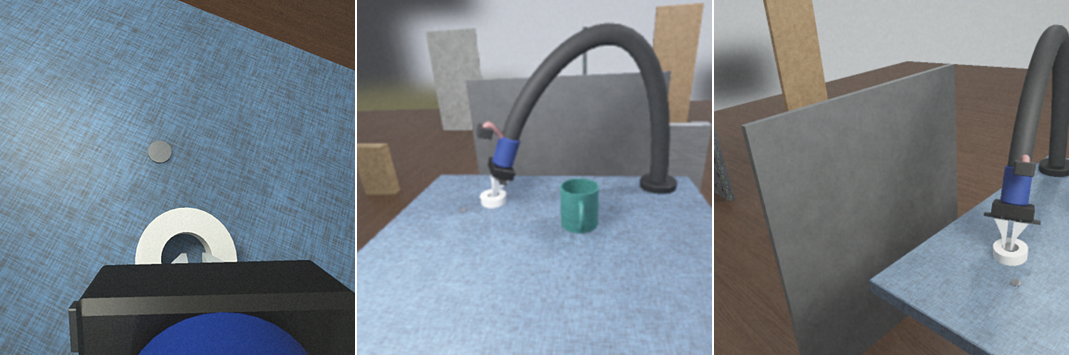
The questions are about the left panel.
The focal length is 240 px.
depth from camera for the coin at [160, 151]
18.2 centimeters.
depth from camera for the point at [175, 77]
20.5 centimeters.
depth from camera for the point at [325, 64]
22.2 centimeters.
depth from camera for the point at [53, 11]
21.6 centimeters.
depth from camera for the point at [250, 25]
104.6 centimeters.
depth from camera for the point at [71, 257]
15.8 centimeters.
